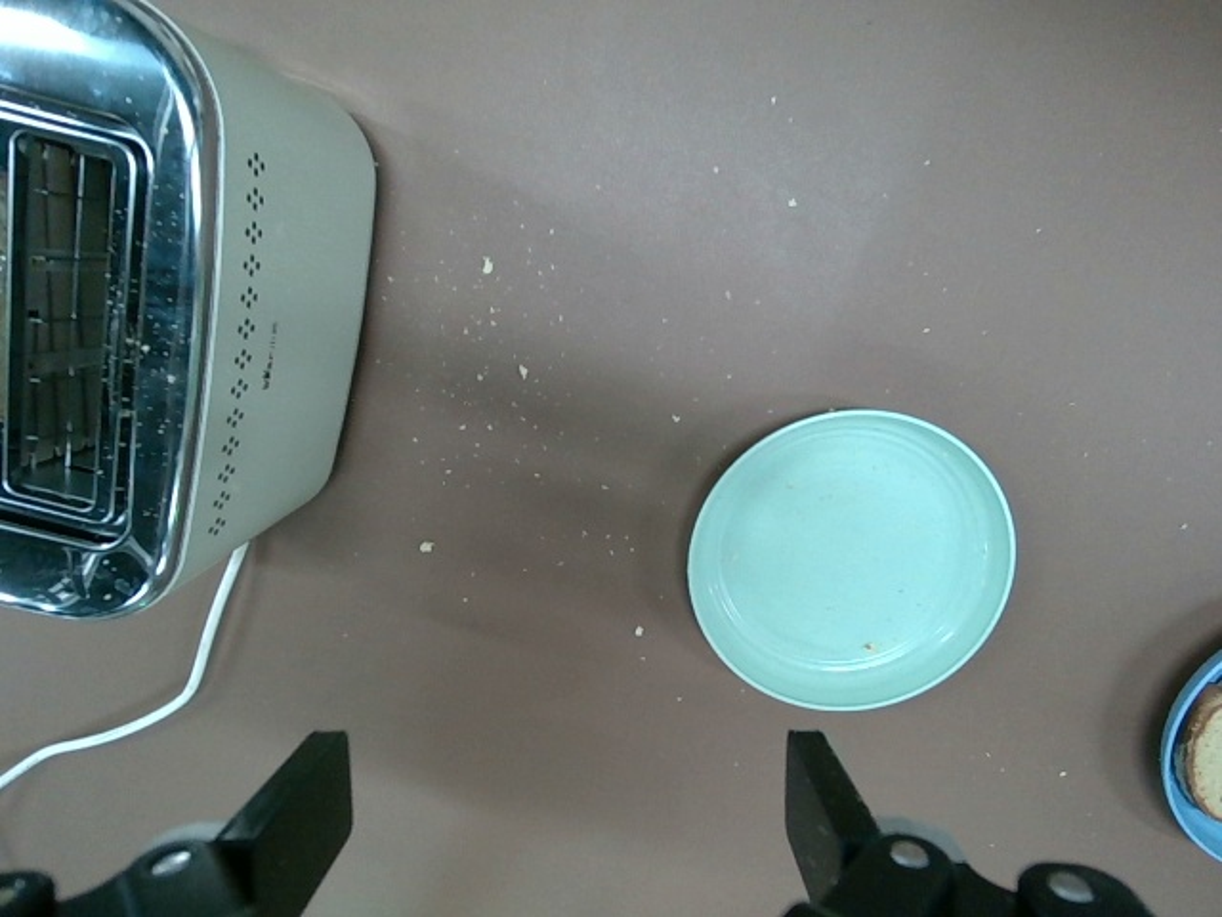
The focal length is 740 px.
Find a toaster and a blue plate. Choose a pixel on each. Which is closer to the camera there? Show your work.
Toaster: pixel (188, 190), depth ≈ 26.2 cm
Blue plate: pixel (850, 562), depth ≈ 47.1 cm
Comparison: 26.2 < 47.1
Closer: toaster
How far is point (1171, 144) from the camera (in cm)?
40.5
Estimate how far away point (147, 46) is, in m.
0.250
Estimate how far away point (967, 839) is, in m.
0.525
